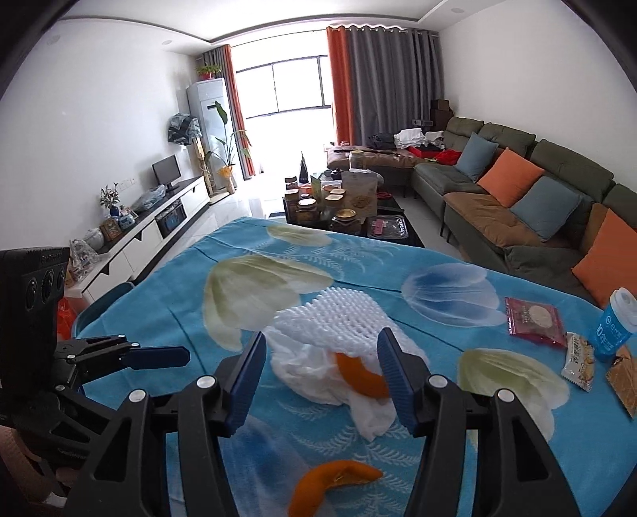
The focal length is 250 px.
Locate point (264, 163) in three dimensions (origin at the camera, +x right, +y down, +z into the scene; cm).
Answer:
(-89.6, -180.4, 358.4)

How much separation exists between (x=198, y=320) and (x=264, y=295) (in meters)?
0.081

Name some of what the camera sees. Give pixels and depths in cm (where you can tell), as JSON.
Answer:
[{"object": "red wrapper", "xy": [532, 320]}, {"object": "sofa", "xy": [489, 213], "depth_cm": 108.1}, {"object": "blue paper cup", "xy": [615, 322]}, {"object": "crumpled white tissue", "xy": [315, 374], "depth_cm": 16.9}, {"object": "orange peel", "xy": [360, 380], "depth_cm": 16.4}, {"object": "brown wrapper", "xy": [625, 382]}]

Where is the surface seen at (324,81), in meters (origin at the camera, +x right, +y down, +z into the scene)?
(0.055, -2.863, 2.765)

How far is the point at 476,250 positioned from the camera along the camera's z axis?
43.22 inches

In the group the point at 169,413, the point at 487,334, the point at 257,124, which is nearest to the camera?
the point at 169,413

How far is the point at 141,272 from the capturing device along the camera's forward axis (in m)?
1.588

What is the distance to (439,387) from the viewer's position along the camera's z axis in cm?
6.9

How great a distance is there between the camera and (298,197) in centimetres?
109.5

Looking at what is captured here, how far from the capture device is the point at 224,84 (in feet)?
8.054

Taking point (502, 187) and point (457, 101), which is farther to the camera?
point (457, 101)

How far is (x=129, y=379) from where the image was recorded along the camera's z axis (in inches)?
7.01

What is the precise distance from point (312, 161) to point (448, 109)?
85.99 inches

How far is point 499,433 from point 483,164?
2.076 metres

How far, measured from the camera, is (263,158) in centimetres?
354.3

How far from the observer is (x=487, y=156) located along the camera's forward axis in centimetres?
139.7

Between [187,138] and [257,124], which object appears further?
[257,124]

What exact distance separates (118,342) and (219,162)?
3.319 meters
